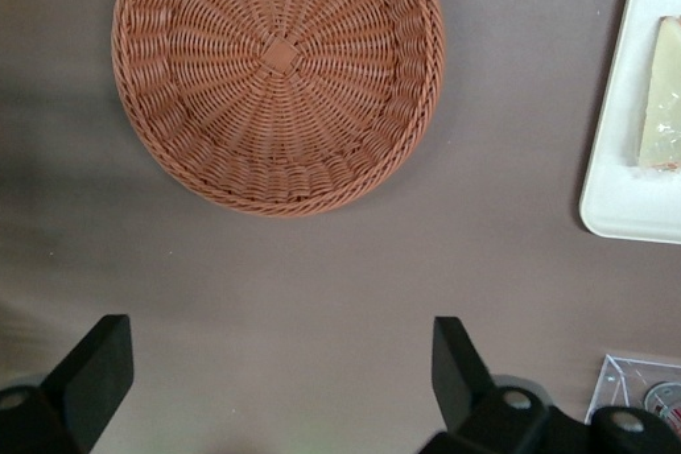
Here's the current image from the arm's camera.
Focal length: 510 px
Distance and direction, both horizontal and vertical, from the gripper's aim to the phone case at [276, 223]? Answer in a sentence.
I'd need a view that shows the phone case, and this one doesn't.
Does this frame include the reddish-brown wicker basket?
Yep
